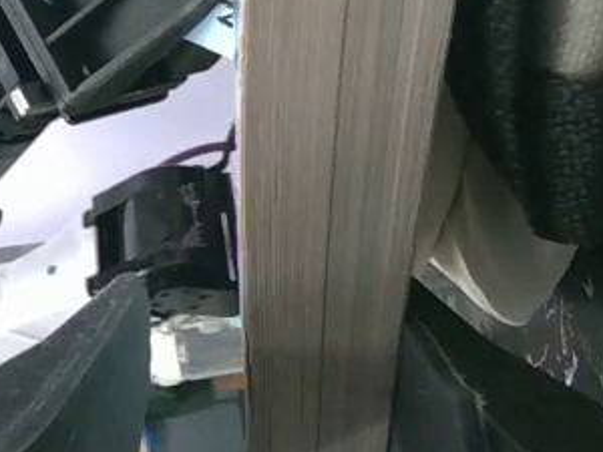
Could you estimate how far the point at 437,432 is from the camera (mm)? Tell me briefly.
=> The depth of the point at 437,432 is 100 mm.
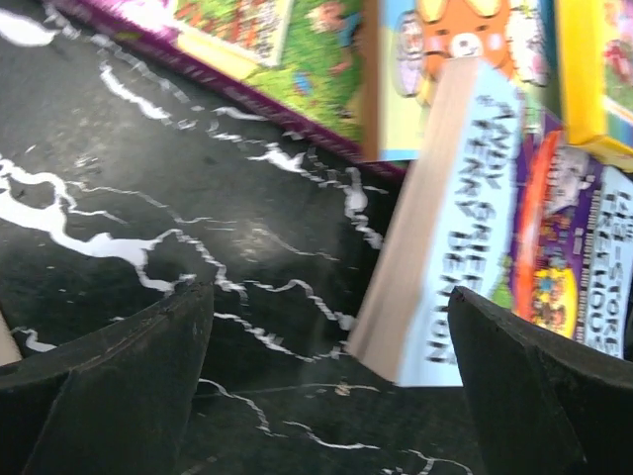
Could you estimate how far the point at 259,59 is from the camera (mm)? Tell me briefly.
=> The depth of the point at 259,59 is 152 mm.
